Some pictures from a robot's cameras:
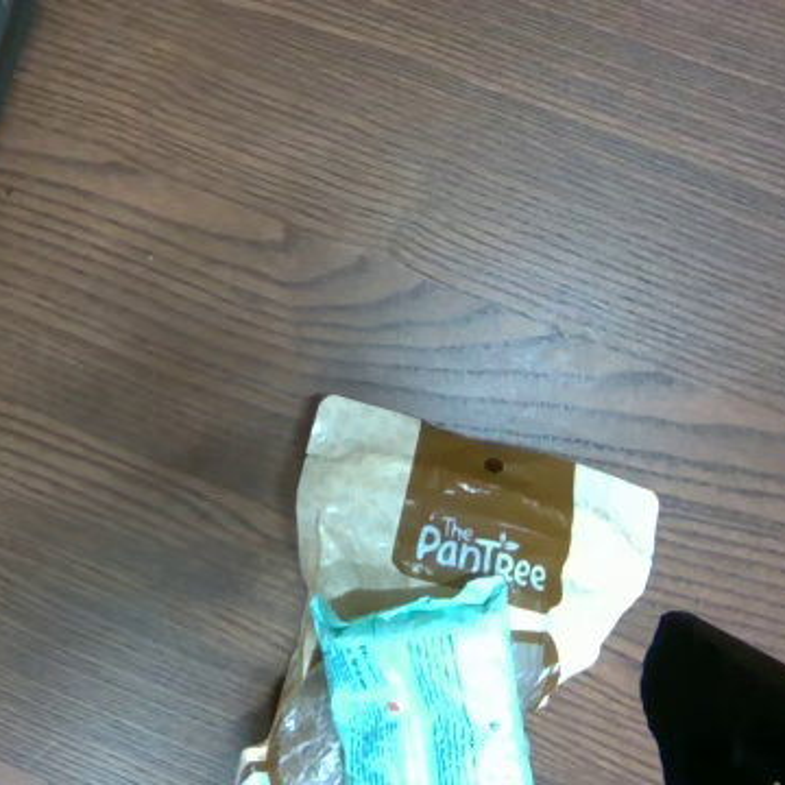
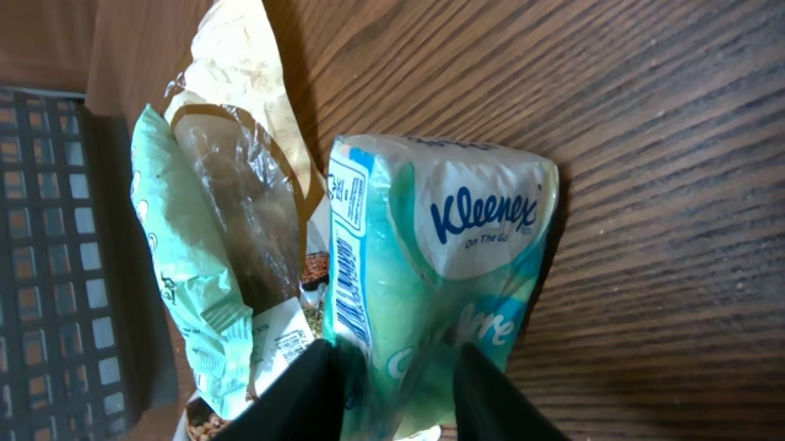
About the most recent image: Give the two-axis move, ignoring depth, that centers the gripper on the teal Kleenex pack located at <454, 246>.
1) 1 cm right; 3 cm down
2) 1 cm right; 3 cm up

2

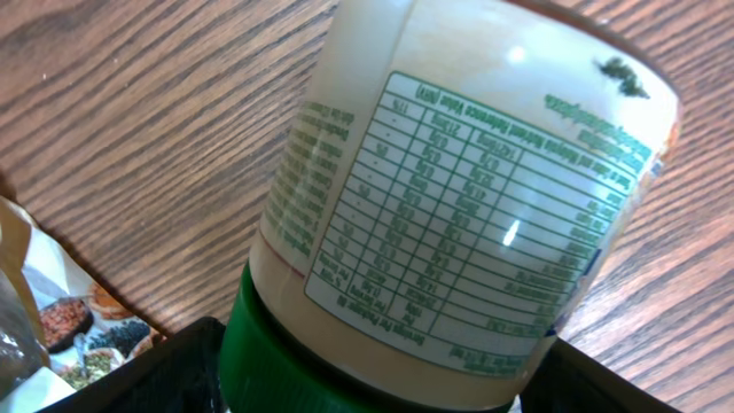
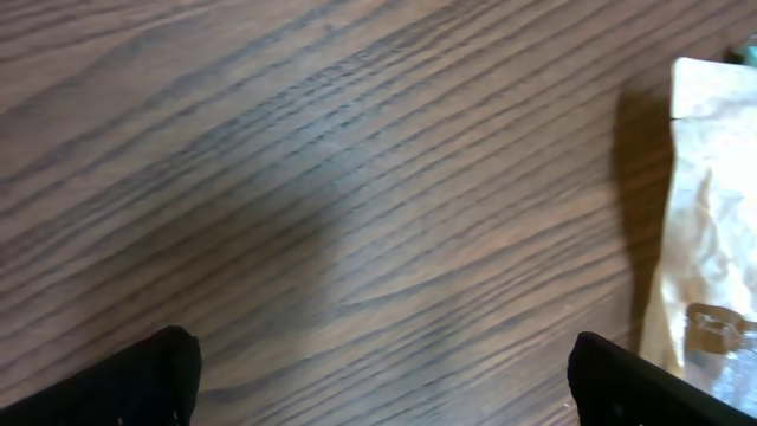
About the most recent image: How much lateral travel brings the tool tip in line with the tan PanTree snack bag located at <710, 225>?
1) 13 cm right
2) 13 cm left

1

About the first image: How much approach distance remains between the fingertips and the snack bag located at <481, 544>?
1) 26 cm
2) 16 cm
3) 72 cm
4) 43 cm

2

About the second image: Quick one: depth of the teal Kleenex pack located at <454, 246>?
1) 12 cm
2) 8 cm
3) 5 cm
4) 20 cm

2

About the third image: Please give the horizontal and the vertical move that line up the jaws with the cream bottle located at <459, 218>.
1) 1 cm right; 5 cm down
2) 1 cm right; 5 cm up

2

